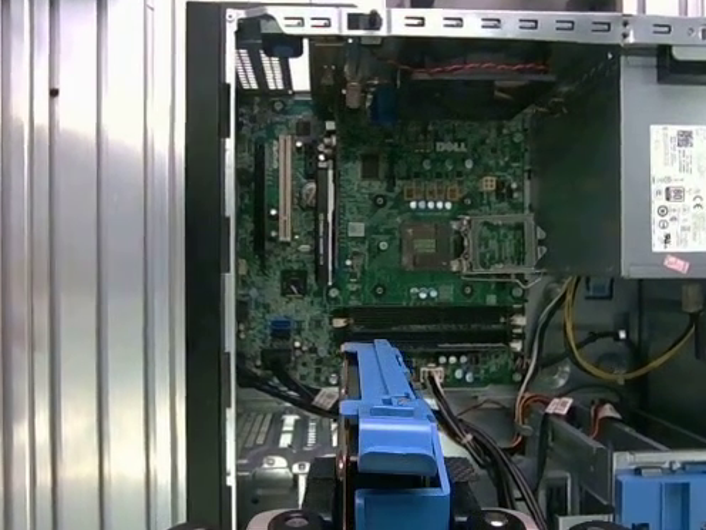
(1) How far apart, point to point, are the spot at pixel (424, 351) and the blue bracket at (389, 446) in mm? Format: JSON
Solution: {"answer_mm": 349}
(2) Please compute the straight-line distance between the spot at pixel (443, 351) and the spot at pixel (231, 6). Measure in mm. Format: JSON
Solution: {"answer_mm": 306}
(3) which of the blue bracket at (389, 446) and the spot at pixel (281, 99) does the camera see from farther away
Format: JSON
Solution: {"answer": "spot at pixel (281, 99)"}
(4) Estimate the camera's range to the spot at pixel (231, 6). Measure in mm. Format: JSON
Solution: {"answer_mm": 320}
(5) Guess how far the spot at pixel (417, 463) is from the lens. Measure in mm. Format: JSON
Solution: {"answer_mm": 128}
(6) The spot at pixel (61, 362) and the spot at pixel (417, 463): distance in mm? Format: JSON
Solution: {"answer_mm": 442}
(7) Estimate how far the spot at pixel (281, 99) lies from the spot at pixel (222, 101) in the physical scene. Measure in mm. Format: JSON
Solution: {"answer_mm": 165}
(8) Give me the range from the camera to the spot at pixel (443, 351). Measure in mm. Format: JSON
Solution: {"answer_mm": 476}
